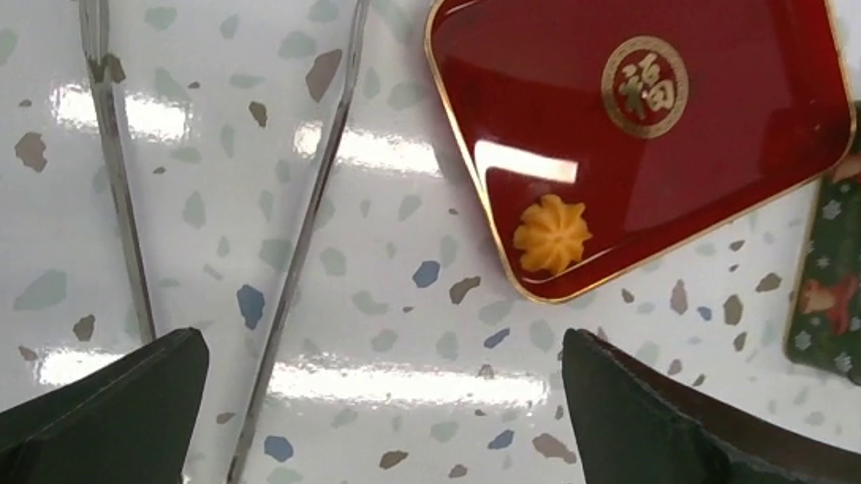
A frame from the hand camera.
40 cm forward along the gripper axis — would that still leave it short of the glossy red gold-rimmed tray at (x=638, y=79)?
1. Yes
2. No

2.

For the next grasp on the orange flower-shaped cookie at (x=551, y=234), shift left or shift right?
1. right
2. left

1.

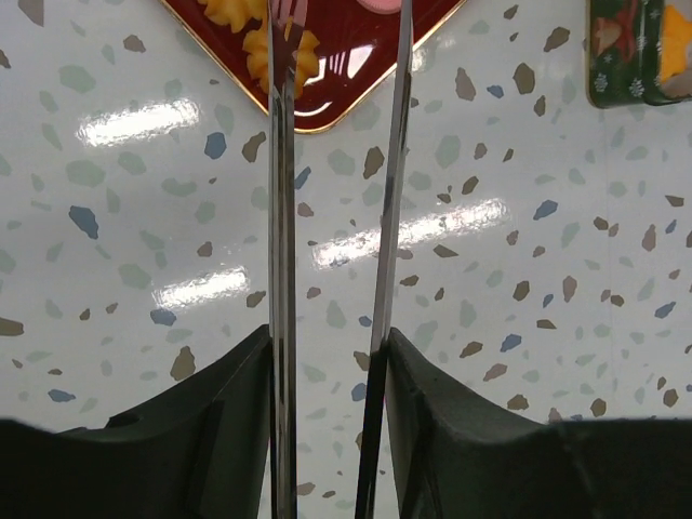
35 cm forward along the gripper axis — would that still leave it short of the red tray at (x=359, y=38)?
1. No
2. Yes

1.

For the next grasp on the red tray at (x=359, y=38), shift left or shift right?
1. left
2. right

2.

